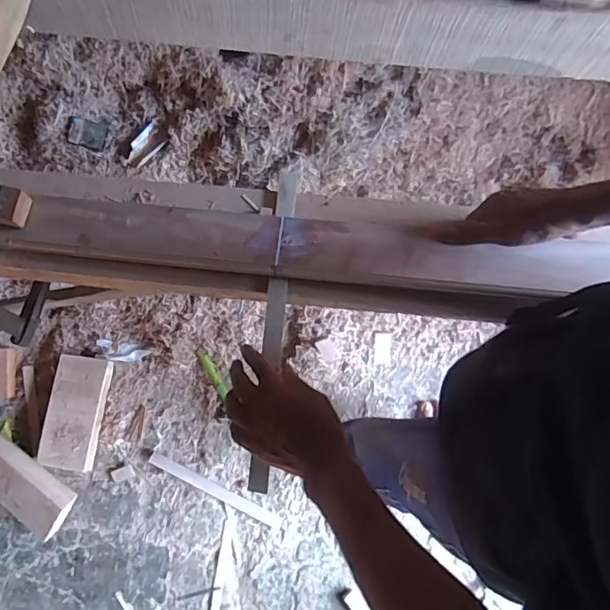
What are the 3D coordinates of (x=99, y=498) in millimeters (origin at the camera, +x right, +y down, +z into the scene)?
(-498, 464, 1155)

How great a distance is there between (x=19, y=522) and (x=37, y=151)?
89.8 centimetres

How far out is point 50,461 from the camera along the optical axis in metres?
1.11

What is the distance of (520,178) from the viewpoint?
4.379 ft

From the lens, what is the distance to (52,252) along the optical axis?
0.60 meters

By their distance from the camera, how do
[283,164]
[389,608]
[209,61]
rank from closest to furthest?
[389,608]
[209,61]
[283,164]

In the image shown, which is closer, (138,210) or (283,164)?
(138,210)

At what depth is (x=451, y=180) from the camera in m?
1.28

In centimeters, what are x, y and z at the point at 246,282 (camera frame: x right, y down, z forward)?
(-7.6, -2.8, 62.2)

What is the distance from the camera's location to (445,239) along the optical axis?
608mm

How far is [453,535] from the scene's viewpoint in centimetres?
58.8

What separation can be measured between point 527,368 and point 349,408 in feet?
2.80

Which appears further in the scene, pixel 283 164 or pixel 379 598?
pixel 283 164

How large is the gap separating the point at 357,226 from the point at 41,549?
3.545 feet

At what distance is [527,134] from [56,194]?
1129 millimetres

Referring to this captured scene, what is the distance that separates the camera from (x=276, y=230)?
607 millimetres

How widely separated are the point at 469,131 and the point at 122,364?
0.99 m

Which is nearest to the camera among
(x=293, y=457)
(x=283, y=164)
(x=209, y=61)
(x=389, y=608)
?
(x=389, y=608)

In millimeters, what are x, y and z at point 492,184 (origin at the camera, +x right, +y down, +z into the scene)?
(445, -297, 1334)

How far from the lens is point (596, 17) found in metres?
0.73

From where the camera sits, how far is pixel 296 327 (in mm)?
1230

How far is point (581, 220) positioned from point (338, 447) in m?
0.32

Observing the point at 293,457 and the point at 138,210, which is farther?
the point at 138,210
